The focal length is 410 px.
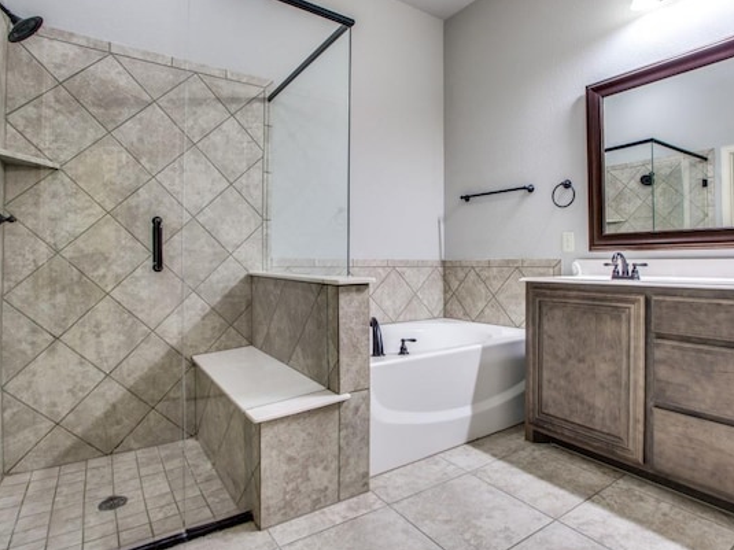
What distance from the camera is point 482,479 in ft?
5.64

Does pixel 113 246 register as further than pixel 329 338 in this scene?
Yes

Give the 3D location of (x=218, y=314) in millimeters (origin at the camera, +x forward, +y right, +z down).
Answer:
(2294, -798, 215)

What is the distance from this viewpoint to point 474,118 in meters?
2.96

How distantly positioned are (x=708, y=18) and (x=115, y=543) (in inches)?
124

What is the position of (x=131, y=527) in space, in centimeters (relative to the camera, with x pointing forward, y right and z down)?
(146, -79, 85)

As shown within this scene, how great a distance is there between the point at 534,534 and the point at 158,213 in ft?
6.88

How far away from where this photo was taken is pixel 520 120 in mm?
2649

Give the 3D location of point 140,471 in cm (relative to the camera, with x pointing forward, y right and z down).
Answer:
(184, -96, 84)

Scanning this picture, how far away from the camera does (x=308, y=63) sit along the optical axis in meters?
2.25

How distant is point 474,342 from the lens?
2629 millimetres

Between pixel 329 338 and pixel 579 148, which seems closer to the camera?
pixel 329 338

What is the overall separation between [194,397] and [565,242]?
7.22ft

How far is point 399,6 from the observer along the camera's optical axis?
2.96 metres

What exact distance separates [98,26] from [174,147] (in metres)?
0.61

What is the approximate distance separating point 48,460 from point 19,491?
194 mm

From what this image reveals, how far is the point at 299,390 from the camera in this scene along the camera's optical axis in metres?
1.64

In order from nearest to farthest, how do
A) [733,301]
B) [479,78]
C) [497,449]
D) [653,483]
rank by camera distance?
[733,301], [653,483], [497,449], [479,78]

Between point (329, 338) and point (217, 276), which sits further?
point (217, 276)

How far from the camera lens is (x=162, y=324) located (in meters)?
2.15

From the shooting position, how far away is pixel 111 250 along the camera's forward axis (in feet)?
6.60

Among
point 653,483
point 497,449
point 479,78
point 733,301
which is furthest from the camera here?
point 479,78

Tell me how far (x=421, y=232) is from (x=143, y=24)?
2040 mm
